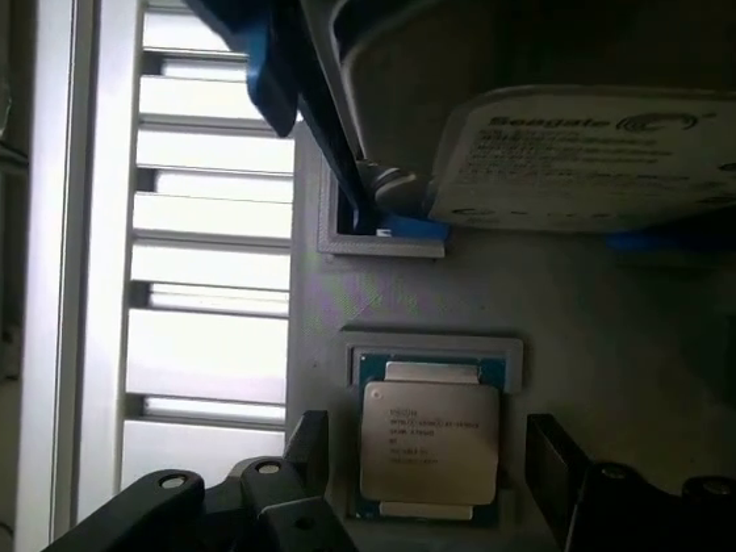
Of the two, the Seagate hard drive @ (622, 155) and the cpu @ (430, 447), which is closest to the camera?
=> the Seagate hard drive
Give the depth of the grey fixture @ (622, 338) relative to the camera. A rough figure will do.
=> 17 cm
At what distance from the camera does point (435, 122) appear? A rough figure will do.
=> 6 cm
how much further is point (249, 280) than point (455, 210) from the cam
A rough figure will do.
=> 6 cm
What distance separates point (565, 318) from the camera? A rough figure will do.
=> 17 cm
